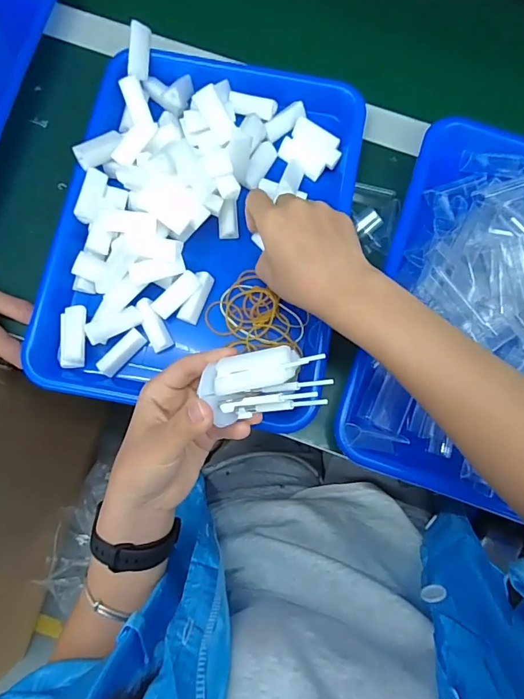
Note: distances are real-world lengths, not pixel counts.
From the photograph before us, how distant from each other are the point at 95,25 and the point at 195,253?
0.28 m

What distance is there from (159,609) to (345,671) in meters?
0.13

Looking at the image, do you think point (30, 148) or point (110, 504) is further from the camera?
point (30, 148)

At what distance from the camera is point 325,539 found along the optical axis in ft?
1.41

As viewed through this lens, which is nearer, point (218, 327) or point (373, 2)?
point (218, 327)

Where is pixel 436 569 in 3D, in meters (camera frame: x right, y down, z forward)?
(0.149, 0.188, 0.382)

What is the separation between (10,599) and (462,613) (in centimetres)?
70.1

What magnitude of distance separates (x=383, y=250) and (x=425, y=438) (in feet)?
0.55

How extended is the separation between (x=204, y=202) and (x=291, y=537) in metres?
0.32

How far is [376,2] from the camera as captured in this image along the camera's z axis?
2.491 ft

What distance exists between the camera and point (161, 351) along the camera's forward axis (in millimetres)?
392

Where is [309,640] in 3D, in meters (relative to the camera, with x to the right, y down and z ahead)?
(0.030, 0.184, 0.283)

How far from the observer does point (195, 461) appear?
0.32m

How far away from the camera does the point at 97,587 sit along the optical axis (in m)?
0.33

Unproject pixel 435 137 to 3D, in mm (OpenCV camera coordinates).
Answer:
(160, -196, 409)

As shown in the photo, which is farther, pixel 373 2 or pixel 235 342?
pixel 373 2

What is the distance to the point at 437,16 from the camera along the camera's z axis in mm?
758

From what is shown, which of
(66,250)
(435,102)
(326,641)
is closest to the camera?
(326,641)

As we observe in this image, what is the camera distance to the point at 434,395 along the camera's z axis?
280 mm

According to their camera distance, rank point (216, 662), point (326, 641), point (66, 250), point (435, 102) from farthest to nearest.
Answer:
point (435, 102) → point (66, 250) → point (326, 641) → point (216, 662)

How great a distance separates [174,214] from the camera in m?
0.38

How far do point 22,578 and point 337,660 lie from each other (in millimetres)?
663

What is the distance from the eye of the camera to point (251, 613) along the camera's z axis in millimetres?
310
